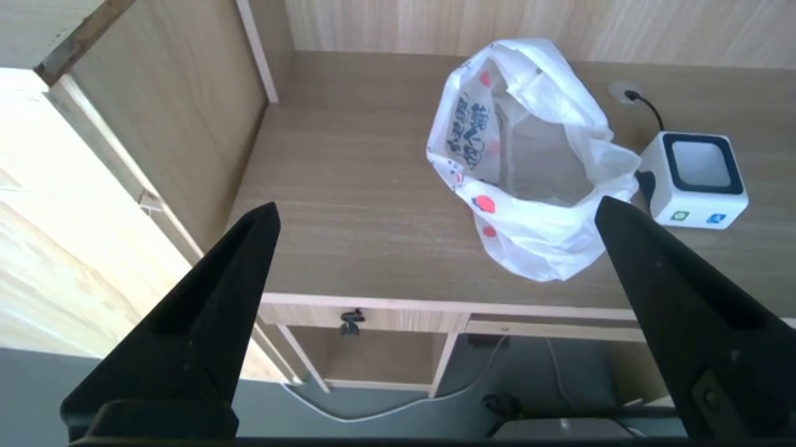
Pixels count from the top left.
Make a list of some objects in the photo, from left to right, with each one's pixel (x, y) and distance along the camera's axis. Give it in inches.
- white plastic bag: [515, 134], 24.3 in
- white cube device: [687, 179], 20.0 in

